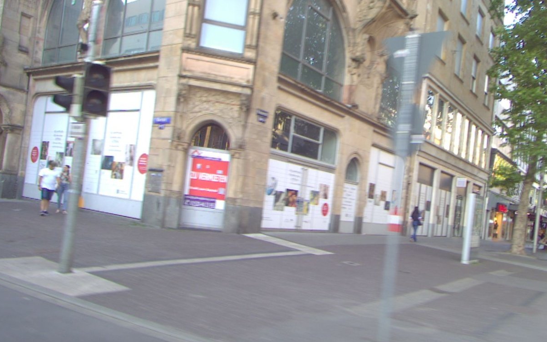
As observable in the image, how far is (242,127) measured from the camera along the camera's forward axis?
1367 centimetres

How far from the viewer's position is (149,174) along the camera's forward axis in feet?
45.6

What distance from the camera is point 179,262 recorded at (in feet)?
29.9

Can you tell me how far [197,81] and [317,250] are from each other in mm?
5873

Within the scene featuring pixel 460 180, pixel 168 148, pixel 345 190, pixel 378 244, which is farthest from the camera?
pixel 460 180

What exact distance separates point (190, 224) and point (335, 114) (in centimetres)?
728

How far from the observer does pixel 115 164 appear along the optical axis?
16037mm

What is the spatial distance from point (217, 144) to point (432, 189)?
13637 millimetres

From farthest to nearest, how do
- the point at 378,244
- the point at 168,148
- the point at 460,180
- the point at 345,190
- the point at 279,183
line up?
the point at 460,180 > the point at 345,190 > the point at 378,244 > the point at 279,183 > the point at 168,148

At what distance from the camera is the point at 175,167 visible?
1363cm

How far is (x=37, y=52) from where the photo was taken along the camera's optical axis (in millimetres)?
20214

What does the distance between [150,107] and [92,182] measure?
151 inches

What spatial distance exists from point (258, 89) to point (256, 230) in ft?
13.8

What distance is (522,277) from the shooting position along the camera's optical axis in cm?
1382

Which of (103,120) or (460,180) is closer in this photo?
(103,120)

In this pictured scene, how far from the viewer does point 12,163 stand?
20031mm

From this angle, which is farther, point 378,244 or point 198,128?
point 378,244

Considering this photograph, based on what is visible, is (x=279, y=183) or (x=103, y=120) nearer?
(x=103, y=120)

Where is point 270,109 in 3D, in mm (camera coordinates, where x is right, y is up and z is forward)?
(-65, 1874, 14471)

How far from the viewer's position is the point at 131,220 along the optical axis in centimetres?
1499

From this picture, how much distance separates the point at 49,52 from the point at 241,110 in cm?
1087

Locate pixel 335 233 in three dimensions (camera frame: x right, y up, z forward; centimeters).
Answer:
(255, -249, 1822)

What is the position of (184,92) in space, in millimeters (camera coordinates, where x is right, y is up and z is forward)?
(-2482, 2111, 13191)
